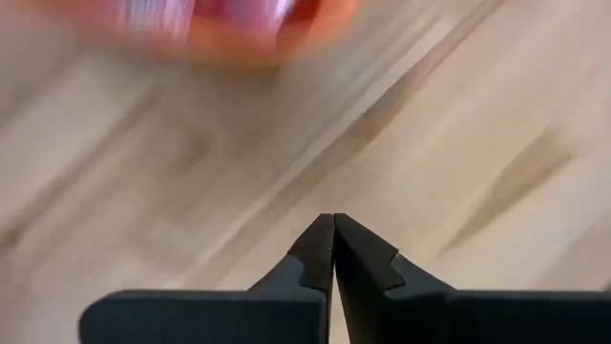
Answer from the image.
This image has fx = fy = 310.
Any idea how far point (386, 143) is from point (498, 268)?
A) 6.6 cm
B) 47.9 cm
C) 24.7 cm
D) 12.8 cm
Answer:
D)
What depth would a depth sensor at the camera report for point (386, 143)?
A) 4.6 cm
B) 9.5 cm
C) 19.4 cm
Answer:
C)
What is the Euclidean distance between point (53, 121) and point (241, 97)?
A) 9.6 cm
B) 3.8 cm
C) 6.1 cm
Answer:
A)
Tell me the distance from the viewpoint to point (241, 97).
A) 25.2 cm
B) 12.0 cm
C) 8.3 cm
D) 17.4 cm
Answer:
D)
